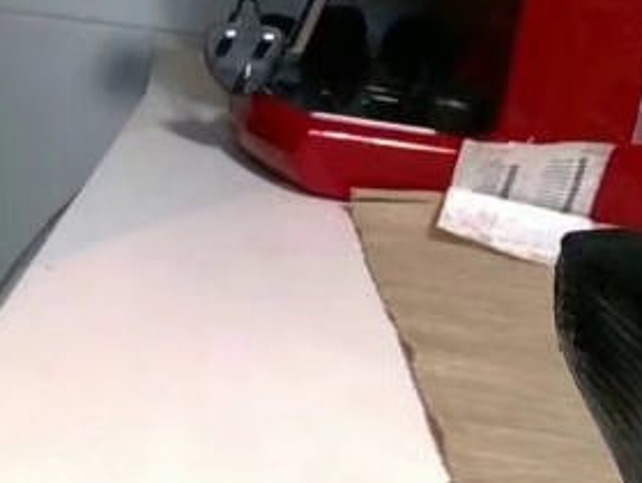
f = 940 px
### how far away is the surface at (176, 47) from the camera in this shot
Answer in cm.
~68.1 centimeters

### Quick check: how far is the surface at (153, 51) from the surface at (419, 364)? Answer in cm.
~43.0 centimeters

### What is the distance between the camera and the surface at (419, 364)? Answer in cm.
~32.6 centimeters

